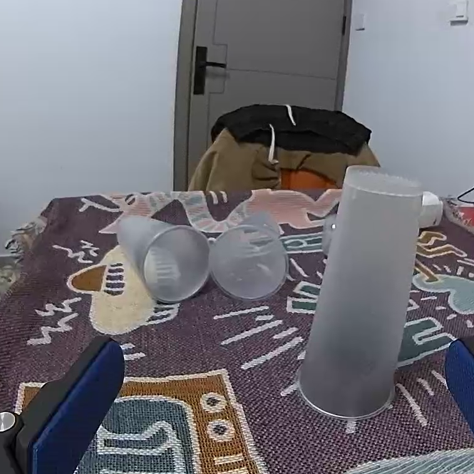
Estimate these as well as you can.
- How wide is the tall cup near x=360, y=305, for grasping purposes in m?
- 0.064 m.
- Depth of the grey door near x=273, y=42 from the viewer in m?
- 1.785 m.
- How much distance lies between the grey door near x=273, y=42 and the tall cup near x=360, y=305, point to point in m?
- 1.821 m.
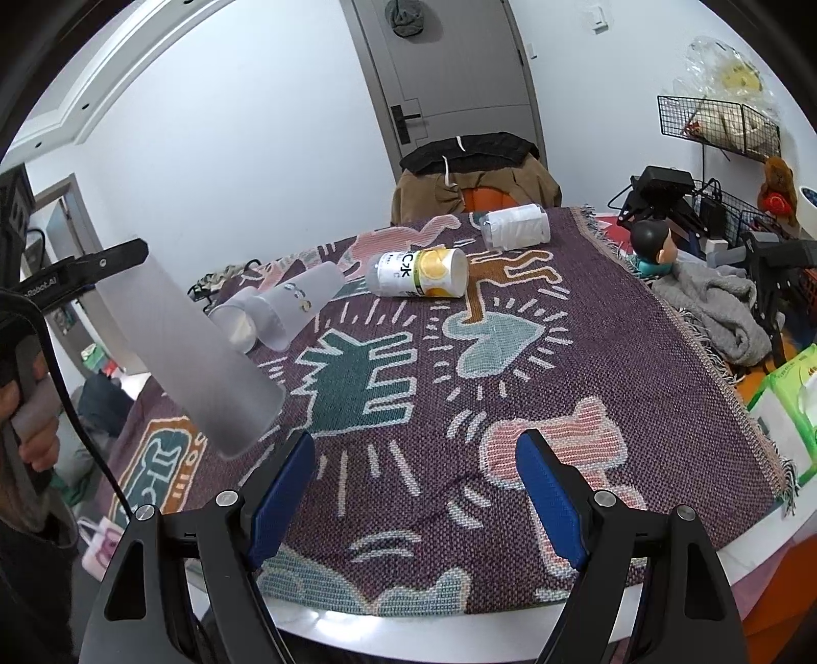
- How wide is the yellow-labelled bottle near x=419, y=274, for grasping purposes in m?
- 0.059 m.
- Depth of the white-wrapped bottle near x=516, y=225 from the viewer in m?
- 0.429 m.
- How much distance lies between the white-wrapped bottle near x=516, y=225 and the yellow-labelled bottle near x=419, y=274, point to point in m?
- 0.183 m.
